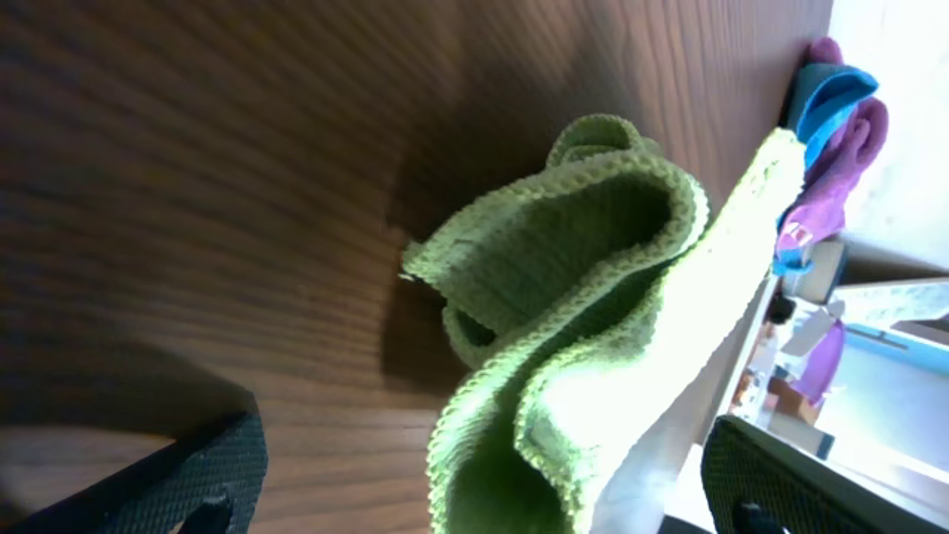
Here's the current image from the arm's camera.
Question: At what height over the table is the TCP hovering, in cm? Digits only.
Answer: 3.7

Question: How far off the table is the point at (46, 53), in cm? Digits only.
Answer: 0.0

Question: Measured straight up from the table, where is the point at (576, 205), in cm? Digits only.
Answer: 3.8

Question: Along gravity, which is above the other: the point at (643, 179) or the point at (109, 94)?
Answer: point at (643, 179)

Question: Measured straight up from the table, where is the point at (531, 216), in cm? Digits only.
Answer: 3.1

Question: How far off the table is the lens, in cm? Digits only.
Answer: 8.0

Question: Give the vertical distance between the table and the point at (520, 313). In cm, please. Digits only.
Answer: 3.0

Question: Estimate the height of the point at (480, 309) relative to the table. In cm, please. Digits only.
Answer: 2.2

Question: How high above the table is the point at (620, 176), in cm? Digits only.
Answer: 4.6

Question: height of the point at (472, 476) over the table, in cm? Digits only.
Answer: 3.3

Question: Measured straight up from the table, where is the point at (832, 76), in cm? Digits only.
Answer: 3.2

